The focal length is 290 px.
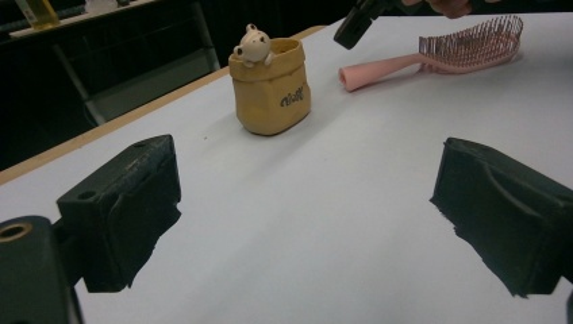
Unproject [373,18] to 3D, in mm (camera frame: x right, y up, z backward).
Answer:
(92, 152, -307)

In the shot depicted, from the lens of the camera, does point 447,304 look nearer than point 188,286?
Yes

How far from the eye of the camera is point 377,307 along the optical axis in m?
0.153

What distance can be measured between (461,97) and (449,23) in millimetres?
287

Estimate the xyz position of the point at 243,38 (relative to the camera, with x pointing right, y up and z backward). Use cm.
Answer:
(-3.7, 10.8, -25.6)

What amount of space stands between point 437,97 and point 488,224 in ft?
0.911

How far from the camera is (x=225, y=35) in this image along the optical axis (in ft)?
6.700

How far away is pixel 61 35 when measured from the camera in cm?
90.7

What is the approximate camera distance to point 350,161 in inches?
10.00

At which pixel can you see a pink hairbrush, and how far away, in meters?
(434, 57), 0.360 meters

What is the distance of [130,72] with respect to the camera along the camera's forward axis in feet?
5.290

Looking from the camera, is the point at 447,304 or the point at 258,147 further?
the point at 258,147

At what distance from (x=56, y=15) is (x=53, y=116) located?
553 mm

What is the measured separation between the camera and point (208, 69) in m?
1.917

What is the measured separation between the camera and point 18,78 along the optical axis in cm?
124.4

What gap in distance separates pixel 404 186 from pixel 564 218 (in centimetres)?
16.5

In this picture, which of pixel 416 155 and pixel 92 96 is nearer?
pixel 416 155

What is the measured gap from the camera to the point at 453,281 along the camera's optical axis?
0.516ft
